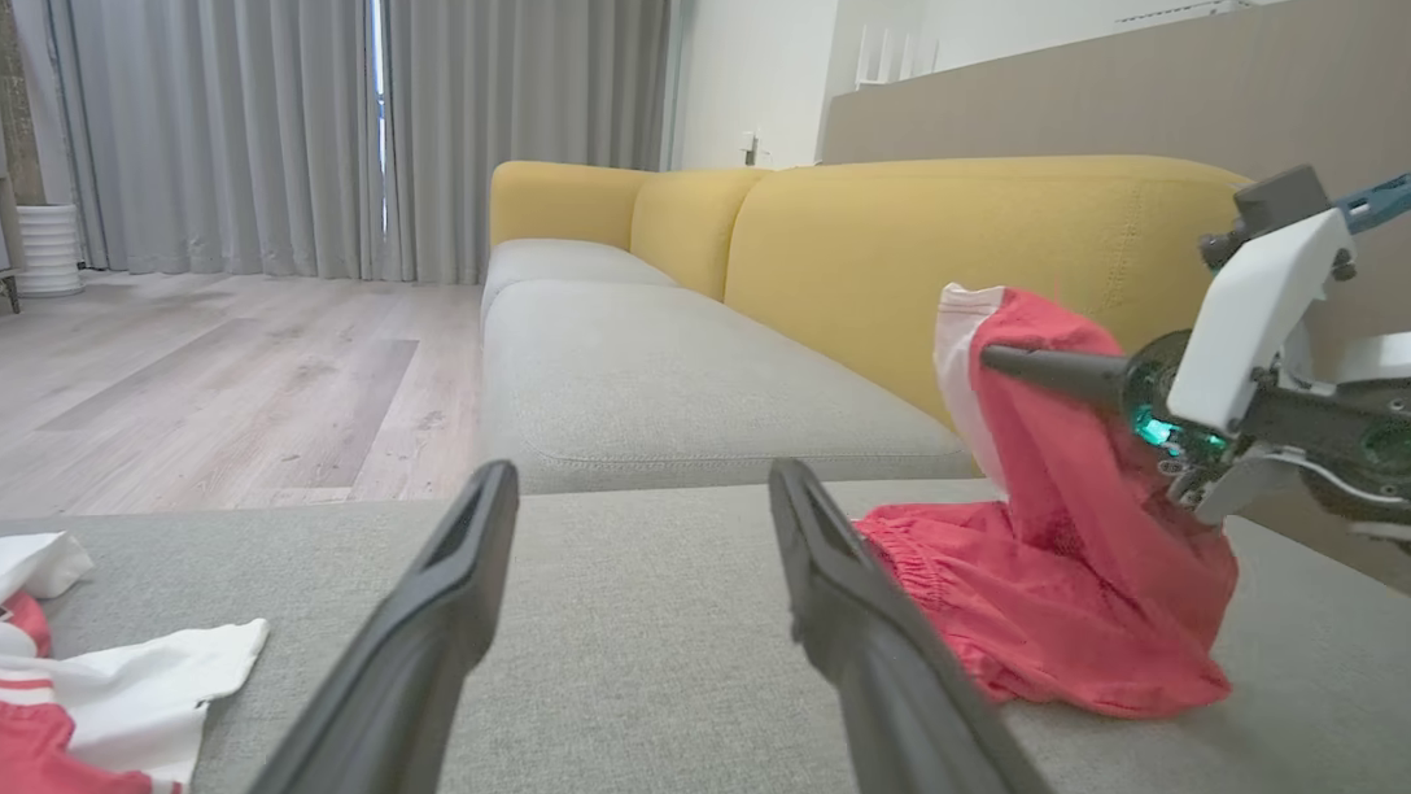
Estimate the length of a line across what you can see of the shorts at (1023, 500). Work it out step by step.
Real size ≈ 20.6 cm
Endpoints: (933, 342), (1147, 718)
Apparent size = √((1147 - 933)² + (718 - 342)²) = 433 px
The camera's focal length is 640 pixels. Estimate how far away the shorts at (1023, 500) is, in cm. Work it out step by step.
Depth = focal length · real size / apparent size = 640 · 20.6 / 433 = 30.4 cm
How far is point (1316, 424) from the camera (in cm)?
19.0
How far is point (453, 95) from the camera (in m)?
3.215
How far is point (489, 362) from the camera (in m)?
1.033
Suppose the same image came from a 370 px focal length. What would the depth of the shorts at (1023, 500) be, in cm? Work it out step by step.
Depth = focal length · real size / apparent size = 370 · 20.6 / 433 = 17.6 cm
